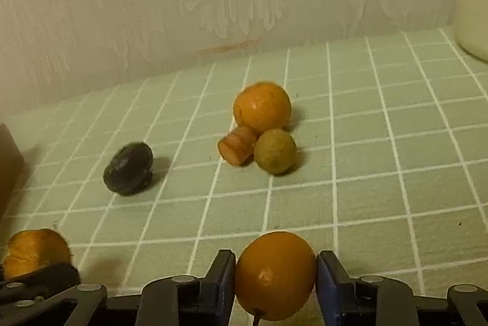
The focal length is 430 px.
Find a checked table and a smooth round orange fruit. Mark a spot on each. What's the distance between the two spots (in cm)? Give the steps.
Checked table: pixel (448, 191), depth ≈ 21.0 cm
Smooth round orange fruit: pixel (275, 276), depth ≈ 12.6 cm
Gap across the image ≈ 9.3 cm
Depth gap = 21.0 - 12.6 = 8.4 cm
Distance = sqrt(gap across the image^2 + depth gap^2) = sqrt(9.3^2 + 8.4^2) = 12.5 cm
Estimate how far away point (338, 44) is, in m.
0.391
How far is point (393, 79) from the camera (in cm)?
31.8
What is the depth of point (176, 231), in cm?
23.6
